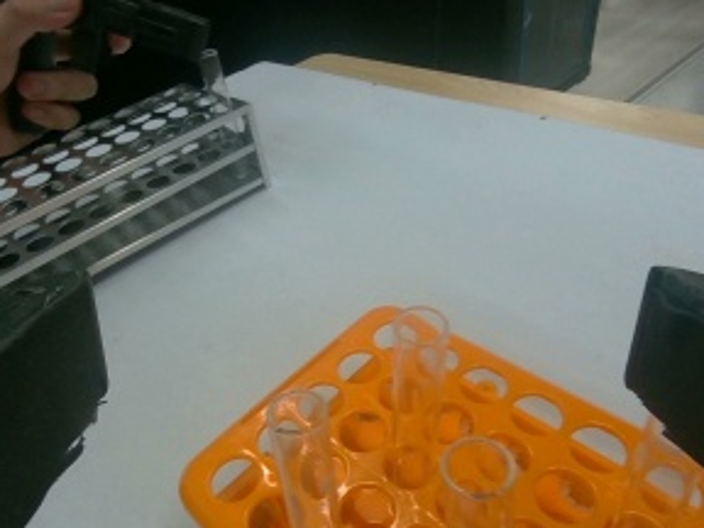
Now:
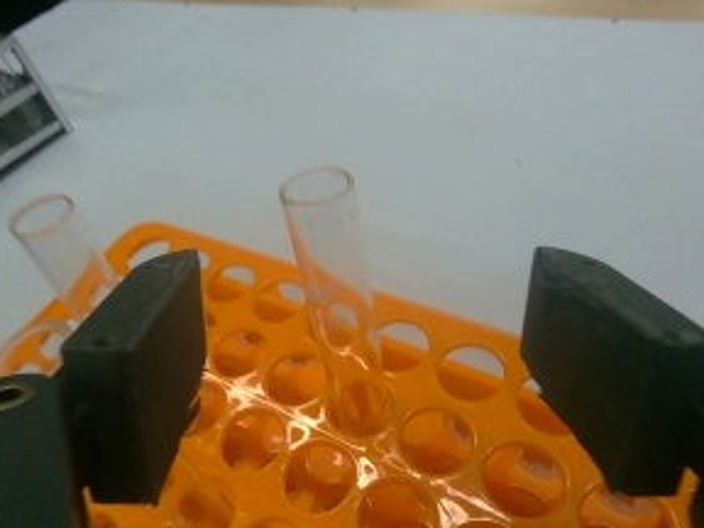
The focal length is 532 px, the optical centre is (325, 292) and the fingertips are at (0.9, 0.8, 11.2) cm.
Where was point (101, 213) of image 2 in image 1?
[302, 273]
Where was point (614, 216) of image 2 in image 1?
out of view
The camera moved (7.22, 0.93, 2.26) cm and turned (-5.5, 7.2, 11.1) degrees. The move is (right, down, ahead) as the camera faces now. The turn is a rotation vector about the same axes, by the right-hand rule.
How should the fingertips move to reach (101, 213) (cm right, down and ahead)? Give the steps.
Same point in image 1: (302, 273)
Lens distortion: small
Corrected for the turn = (302, 273) rotated by (5.5, -7.2, -11.1) degrees = (226, 233)
Disparity in x = 226 - 101 = 125 px
Pixels from centre = 226 - 325 = -99 px
Depth = (focal length * move right - pixels from centre * move ahead) / disparity = (532 * 7.22 - (-99) * 2.26) / 125 = (3841.04 - (-223.74)) / 125 = 4064.78 / 125 = 32.5 cm
Right of the camera = (x - centre x) * depth / focal length = (101 - 325) * 32.5 / 532 = -13.7 cm
Down from the camera = (y - centre y) * depth / focal length = (213 - 292) * 32.5 / 532 = -4.8 cm
From the fingertips = (right, down, depth) - fingertips = (-13.7, -4.8, 32.5) - (0.9, 0.8, 11.2) = (-14.6, -5.6, 21.3) cm
Between the fingers? no
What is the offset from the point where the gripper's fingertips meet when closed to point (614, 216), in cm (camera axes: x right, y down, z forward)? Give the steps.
Same point in image 1: out of view, so can't triangulate
Depth ≈ 23.6 cm
Right of the camera = (x - centre x) * depth / focal length = (614 - 325) * 23.6 / 532 = 12.8 cm
Down from the camera = (y - centre y) * depth / focal length = (216 - 292) * 23.6 / 532 = -3.4 cm
From the fingertips = (right, down, depth) - fingertips = (12.8, -3.4, 23.6) - (0.9, 0.8, 11.2) = (11.9, -4.2, 12.4) cm
Between the fingers? no
